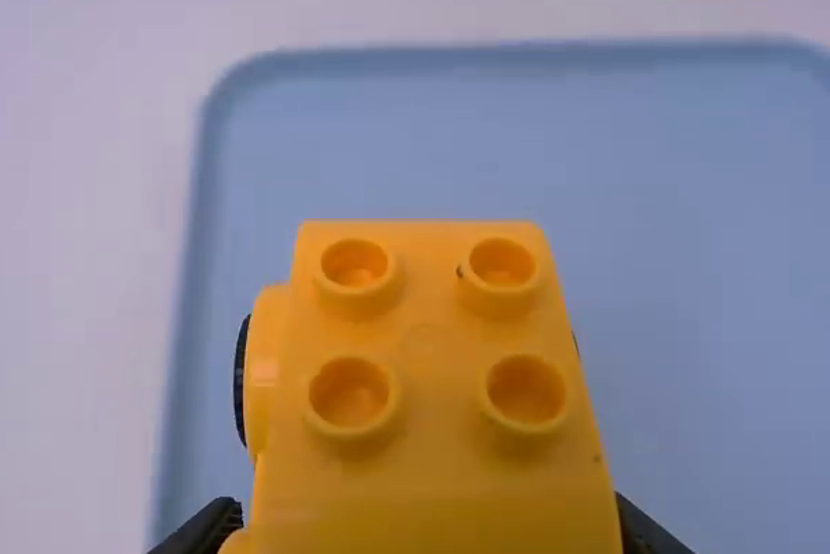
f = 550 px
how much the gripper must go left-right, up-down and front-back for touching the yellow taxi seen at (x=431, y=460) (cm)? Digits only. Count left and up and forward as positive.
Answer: [-0.2, 2.9, -1.8]
